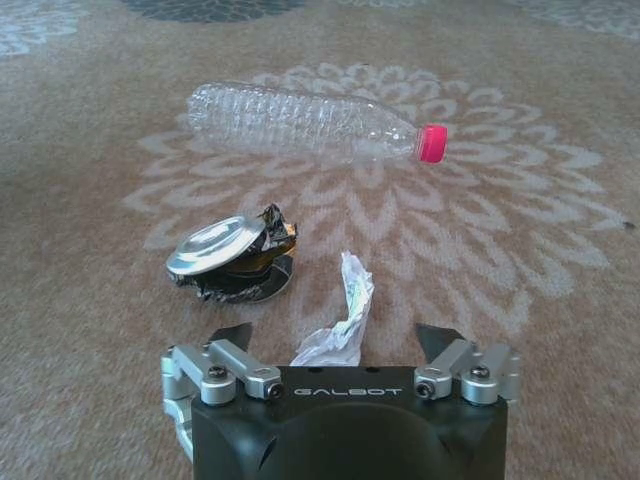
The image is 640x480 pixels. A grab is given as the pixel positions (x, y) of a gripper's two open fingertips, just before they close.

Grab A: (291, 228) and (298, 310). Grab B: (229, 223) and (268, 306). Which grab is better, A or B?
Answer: B

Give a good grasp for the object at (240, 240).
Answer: [[194, 230], [279, 295]]

